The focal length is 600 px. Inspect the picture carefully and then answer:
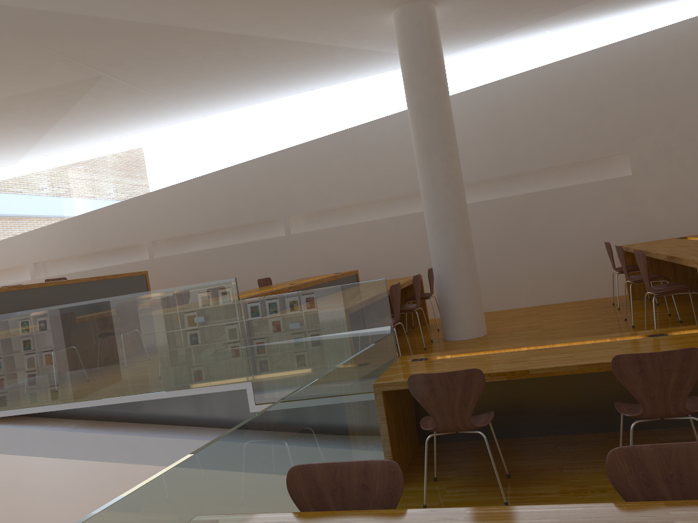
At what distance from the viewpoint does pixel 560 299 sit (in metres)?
7.32

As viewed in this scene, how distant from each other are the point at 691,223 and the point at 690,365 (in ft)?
16.0

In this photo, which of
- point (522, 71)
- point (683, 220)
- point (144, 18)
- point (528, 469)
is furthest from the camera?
point (522, 71)

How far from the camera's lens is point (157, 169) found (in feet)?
29.4

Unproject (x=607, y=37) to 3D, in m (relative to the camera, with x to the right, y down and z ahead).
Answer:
(3.05, -2.65, 7.13)

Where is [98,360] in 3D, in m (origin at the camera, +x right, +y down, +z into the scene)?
(-1.93, 0.76, 4.65)

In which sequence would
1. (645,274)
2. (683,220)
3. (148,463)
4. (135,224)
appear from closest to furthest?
1. (645,274)
2. (148,463)
3. (683,220)
4. (135,224)

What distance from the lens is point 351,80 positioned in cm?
790

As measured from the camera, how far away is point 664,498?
5.39 ft

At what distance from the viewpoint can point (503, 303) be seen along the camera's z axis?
752cm

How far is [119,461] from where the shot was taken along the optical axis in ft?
15.1

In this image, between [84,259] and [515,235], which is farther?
[84,259]

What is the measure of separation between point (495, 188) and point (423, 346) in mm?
2818

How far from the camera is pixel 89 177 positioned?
30.5 ft

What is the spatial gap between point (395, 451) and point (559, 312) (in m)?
3.69

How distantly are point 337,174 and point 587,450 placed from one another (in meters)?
5.27

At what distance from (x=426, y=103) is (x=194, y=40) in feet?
8.11

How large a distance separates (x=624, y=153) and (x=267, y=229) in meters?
4.71

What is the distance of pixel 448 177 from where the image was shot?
18.9ft

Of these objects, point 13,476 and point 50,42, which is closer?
point 50,42

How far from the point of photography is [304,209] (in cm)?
820

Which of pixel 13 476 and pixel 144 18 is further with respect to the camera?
pixel 13 476

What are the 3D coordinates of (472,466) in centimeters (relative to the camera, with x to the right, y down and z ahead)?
(72, 121, 356)
